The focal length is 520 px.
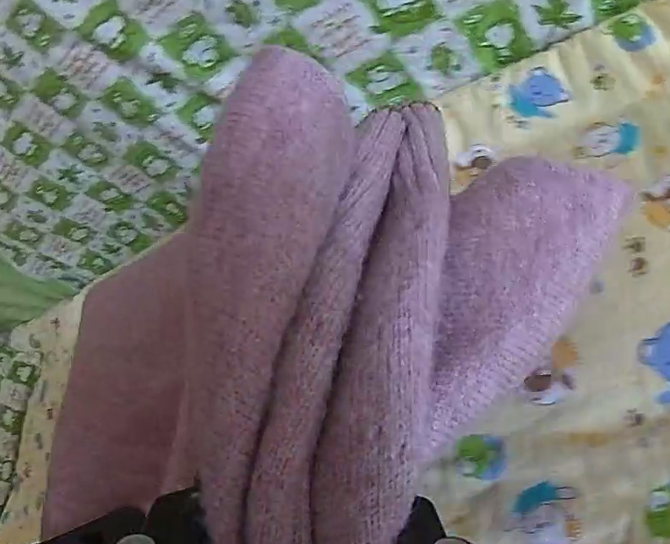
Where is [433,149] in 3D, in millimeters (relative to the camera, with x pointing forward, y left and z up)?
(121, -24, 29)

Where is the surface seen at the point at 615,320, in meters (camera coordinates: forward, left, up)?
(0.184, -0.111, -0.017)

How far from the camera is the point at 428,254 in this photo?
4.04 inches

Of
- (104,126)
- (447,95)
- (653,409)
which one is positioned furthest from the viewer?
(104,126)

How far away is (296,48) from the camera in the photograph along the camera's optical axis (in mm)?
305

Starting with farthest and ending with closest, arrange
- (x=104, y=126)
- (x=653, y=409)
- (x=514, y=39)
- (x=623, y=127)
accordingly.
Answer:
(x=104, y=126)
(x=514, y=39)
(x=623, y=127)
(x=653, y=409)

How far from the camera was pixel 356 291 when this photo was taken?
0.098 metres

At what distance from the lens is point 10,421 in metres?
0.593

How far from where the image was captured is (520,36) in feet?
0.887

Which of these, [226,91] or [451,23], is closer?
[451,23]

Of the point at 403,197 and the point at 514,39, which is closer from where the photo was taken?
the point at 403,197

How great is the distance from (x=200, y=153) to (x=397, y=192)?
0.309 m

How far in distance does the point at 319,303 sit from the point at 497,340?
4.7cm

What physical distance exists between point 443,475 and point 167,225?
35.9 centimetres

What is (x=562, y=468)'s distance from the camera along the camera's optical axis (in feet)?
0.605

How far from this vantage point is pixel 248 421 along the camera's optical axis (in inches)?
3.30

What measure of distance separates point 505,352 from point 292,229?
57 mm

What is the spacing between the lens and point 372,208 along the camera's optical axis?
0.355ft

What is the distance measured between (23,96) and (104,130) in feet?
0.251

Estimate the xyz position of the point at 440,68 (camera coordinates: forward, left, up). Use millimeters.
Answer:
(305, -67, 128)

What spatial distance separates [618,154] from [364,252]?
7.00 inches

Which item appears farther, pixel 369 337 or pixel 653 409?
pixel 653 409

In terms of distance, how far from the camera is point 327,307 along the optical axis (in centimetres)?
9.4
